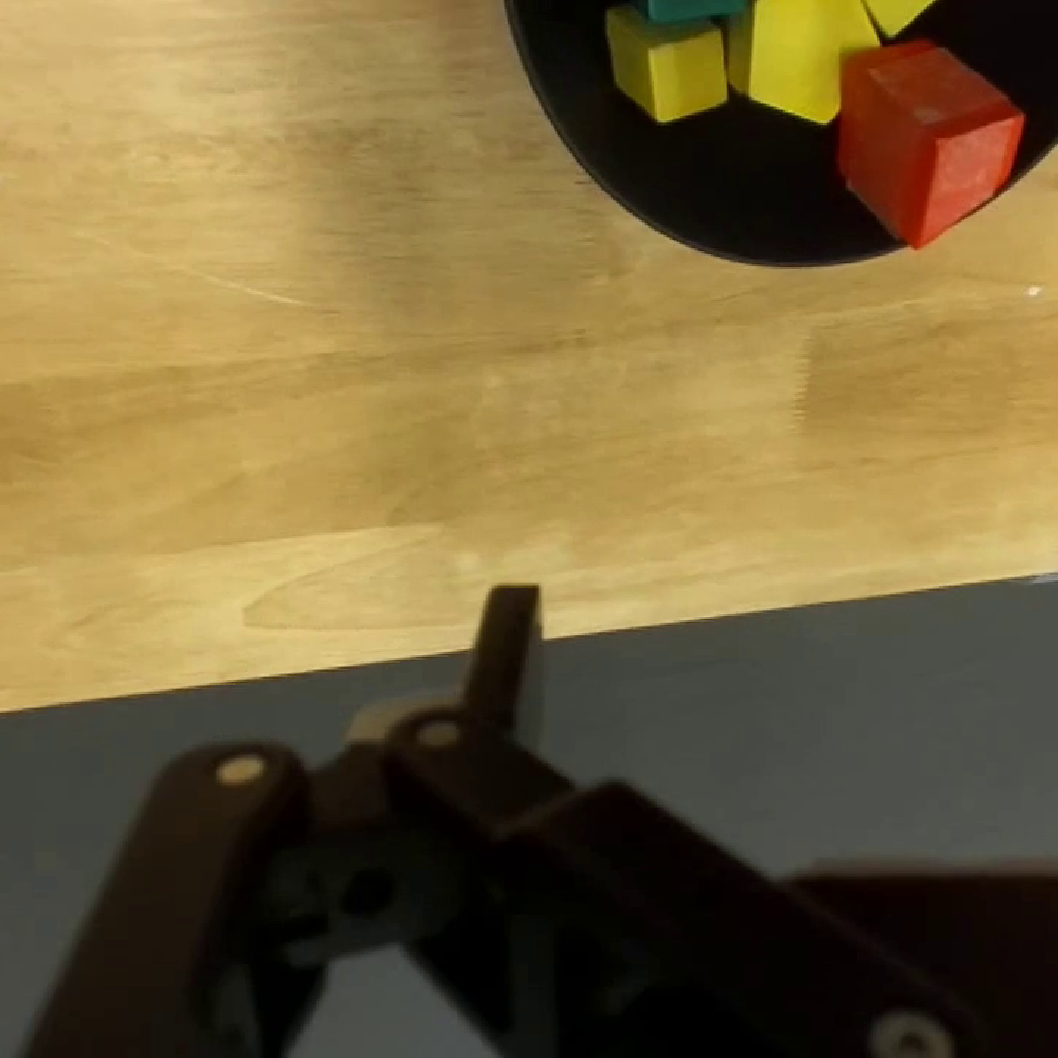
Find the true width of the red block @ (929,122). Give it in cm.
Maybe 5.4 cm.
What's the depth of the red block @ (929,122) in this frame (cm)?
Depth: 27.5 cm.
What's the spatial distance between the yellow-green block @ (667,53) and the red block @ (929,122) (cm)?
Just about 7.4 cm.
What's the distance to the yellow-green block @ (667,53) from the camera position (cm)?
29.4 cm or so.
